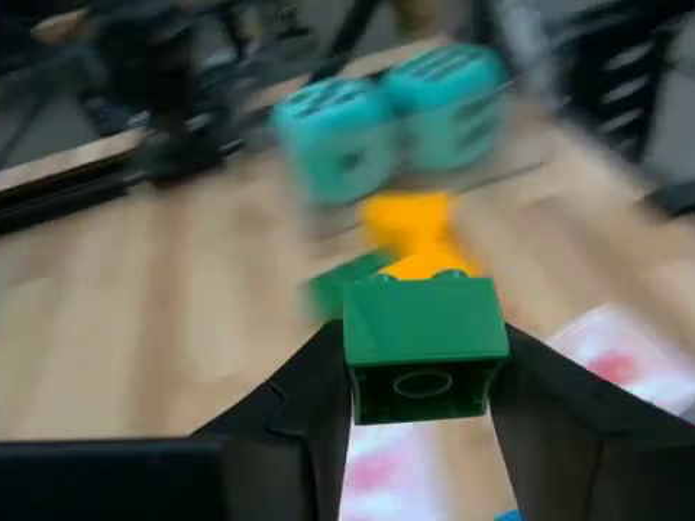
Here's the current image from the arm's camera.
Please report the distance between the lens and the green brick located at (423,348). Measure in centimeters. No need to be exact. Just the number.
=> 9
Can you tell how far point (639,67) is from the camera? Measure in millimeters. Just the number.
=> 559
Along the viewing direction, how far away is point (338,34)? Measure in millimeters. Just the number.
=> 481
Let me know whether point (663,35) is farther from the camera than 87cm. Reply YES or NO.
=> NO.
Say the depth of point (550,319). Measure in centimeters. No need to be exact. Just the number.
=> 28
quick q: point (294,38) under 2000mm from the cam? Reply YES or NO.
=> NO.
